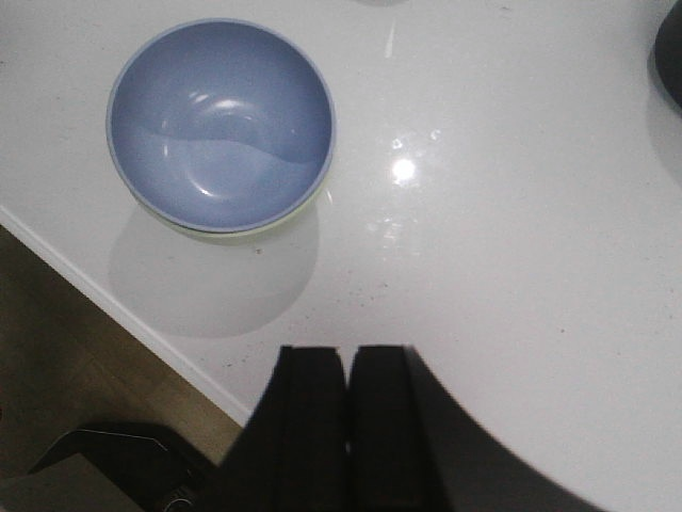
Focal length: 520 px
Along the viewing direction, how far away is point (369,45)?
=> 44.1 cm
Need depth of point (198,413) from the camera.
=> 105.6 cm
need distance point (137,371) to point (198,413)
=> 15.6 cm
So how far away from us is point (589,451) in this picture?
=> 31.7 cm
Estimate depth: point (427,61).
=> 43.5 cm
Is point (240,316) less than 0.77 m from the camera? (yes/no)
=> yes
